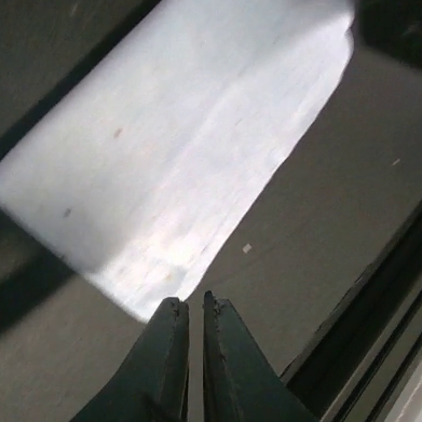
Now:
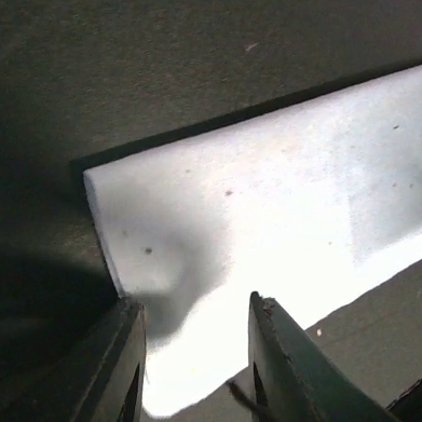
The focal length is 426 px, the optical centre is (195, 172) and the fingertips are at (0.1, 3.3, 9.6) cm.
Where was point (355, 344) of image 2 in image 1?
[291, 249]
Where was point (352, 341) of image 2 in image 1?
[286, 247]
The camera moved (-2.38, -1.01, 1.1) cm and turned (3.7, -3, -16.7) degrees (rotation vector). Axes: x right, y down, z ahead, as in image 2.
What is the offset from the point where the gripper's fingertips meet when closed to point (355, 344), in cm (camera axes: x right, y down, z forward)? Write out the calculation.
In image 1: (291, 249)
Lens distortion: small
With the camera's turn undone = (291, 249) rotated by (-3.7, 3, 16.7) degrees = (285, 307)
Disparity in x = 285 − 355 = -70 px
Pixels from centre = 285 − 195 = 90 px
Depth = (focal length × move right − pixels from centre × move ahead) / disparity = (426 × (-2.38) − 90 × 1.1) / (-70) = (-1013.88 − 99) / (-70) = -1112.88 / (-70) = 15.9 cm
Right of the camera ≈ 6.1 cm
Down from the camera ≈ 6.5 cm
From the fingertips = (right, down, depth) − fingertips = (6.1, 6.5, 15.9) − (0.1, 3.3, 9.6) = (6.0, 3.2, 6.3) cm
If I closed now, would that point be between the fingertips? no
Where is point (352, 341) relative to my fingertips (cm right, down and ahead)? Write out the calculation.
In image 1: (286, 247)
Lens distortion: small
With the camera's turn undone = (286, 247) rotated by (-3.7, 3, 16.7) degrees = (281, 303)
Disparity in x = 281 − 352 = -71 px
Pixels from centre = 281 − 195 = 86 px
Depth = (focal length × move right − pixels from centre × move ahead) / disparity = (426 × (-2.38) − 86 × 1.1) / (-71) = (-1013.88 − 94.6) / (-71) = -1108.48 / (-71) = 15.6 cm
Right of the camera = (x − centre x) × depth / focal length = (352 − 195) × 15.6 / 426 = 5.7 cm
Down from the camera = (y − centre y) × depth / focal length = (341 − 172) × 15.6 / 426 = 6.2 cm
From the fingertips = (right, down, depth) − fingertips = (5.7, 6.2, 15.6) − (0.1, 3.3, 9.6) = (5.6, 2.9, 6.0) cm
If I closed now, would that point be between the fingertips? no
